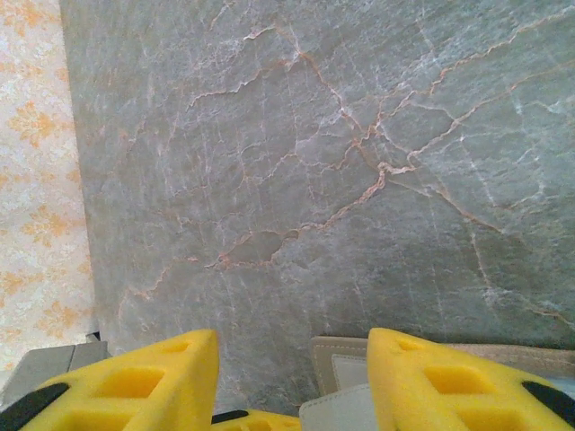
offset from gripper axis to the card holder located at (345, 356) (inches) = 0.9 right, 2.0 down
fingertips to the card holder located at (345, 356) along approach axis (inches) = 1.6
